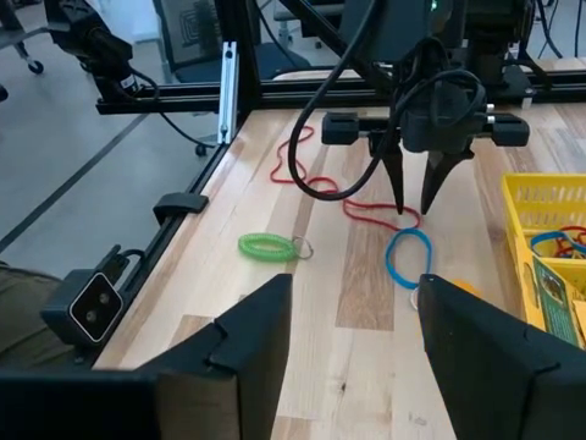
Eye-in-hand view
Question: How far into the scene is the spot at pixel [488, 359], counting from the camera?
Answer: 6.7 centimetres

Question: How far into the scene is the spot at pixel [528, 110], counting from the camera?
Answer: 53.9 centimetres

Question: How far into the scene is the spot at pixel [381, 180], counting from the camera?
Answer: 45.9 centimetres

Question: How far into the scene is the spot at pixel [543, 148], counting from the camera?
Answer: 46.5 centimetres

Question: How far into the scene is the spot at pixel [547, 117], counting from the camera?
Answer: 51.7 centimetres

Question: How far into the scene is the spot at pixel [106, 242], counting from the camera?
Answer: 180.3 centimetres

